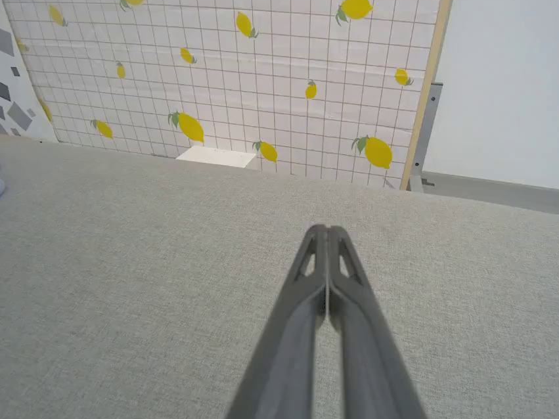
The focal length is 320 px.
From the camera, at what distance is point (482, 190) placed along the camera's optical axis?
3.398 feet

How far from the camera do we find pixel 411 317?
25.4 centimetres

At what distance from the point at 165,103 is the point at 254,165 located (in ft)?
1.090

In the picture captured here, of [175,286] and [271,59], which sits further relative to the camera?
[271,59]

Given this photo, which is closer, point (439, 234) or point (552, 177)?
point (439, 234)

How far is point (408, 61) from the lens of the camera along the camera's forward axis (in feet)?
2.441

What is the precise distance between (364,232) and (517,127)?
87.8 centimetres

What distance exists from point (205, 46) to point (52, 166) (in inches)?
22.02

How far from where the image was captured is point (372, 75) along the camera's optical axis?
31.04 inches

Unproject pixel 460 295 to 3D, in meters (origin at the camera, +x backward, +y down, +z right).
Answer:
(-0.271, 0.077, 0.160)

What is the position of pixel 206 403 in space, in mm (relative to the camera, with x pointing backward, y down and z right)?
(-213, 124, -46)

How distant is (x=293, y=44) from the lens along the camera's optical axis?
2.660 ft

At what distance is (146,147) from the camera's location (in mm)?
1140

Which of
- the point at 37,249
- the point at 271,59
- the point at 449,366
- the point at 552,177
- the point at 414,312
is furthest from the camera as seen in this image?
the point at 552,177

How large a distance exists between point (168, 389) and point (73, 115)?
1.220 metres

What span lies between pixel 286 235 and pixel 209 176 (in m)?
0.174

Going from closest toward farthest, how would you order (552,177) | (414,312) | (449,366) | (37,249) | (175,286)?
(449,366), (414,312), (175,286), (37,249), (552,177)

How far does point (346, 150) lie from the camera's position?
922 mm

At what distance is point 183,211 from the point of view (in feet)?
1.255

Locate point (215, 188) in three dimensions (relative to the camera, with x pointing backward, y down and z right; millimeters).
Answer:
(-433, -28, -81)

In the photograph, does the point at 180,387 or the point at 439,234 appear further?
the point at 439,234

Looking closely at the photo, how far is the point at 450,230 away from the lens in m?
0.354

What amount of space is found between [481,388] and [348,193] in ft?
0.876
